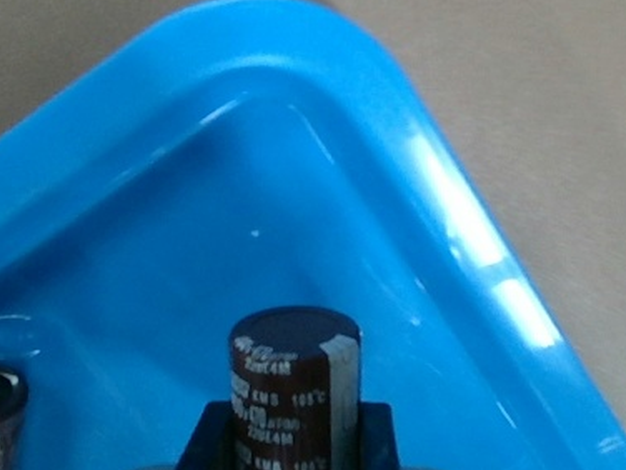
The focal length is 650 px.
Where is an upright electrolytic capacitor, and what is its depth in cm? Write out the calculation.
Position in the image: (293, 422)
Endpoints: (236, 426), (359, 425)
Span in pixels = √((359 - 236)² + (426 - 425)²) = 123 px
Actual span ≈ 2.7 cm
Distance from the camera = focal length · actual span / span in pixels = 650 · 2.7 / 123 = 14.3 cm
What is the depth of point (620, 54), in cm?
16.4
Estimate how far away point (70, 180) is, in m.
0.134
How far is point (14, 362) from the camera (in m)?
0.171
